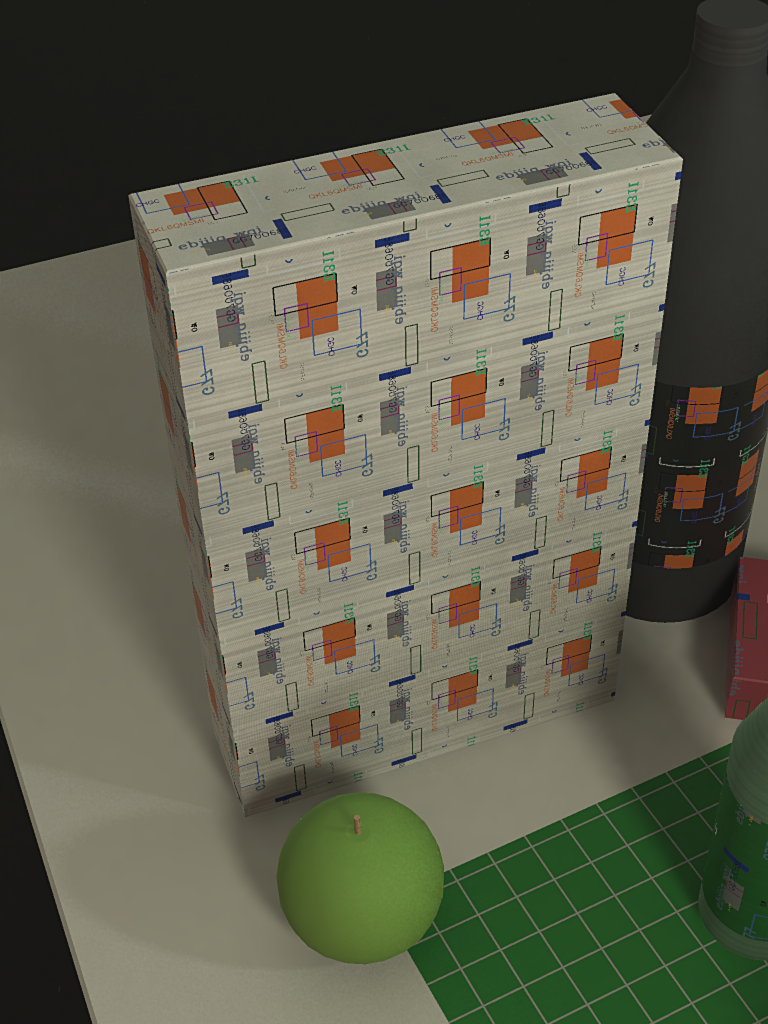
Between the bottle at (x=709, y=325) and point (x=453, y=305), the one lying at greater depth is the bottle at (x=709, y=325).
Of point (x=368, y=801) and point (x=381, y=318), the shallower in depth is point (x=381, y=318).
The scene depth at the box at (x=410, y=432) is 0.57 meters.
The real-world distance between the box at (x=410, y=432) and the bottle at (x=709, y=325) is approximately 0.16 meters.
In the comparison between point (x=489, y=555) and point (x=156, y=663), the closer to the camera is point (x=489, y=555).
Along the camera's viewing axis, point (x=420, y=399) is 0.57 meters out.
